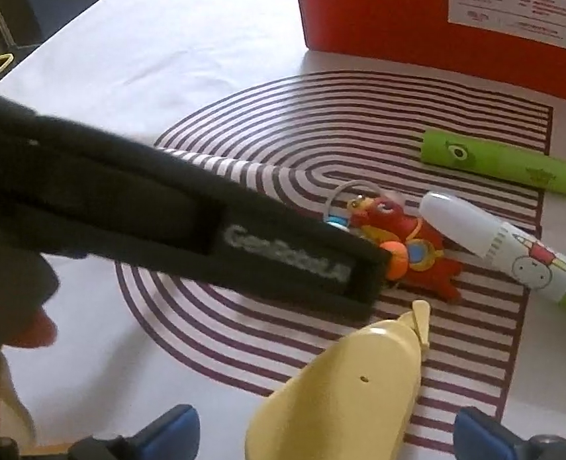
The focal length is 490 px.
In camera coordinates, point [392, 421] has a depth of 14.6 cm.
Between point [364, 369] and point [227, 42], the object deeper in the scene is point [227, 42].
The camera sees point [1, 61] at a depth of 168.9 cm.
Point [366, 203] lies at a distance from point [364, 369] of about 7.1 cm.
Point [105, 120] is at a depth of 32.1 cm.
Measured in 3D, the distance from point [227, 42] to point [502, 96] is 20.6 cm.
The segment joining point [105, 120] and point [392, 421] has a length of 27.3 cm.
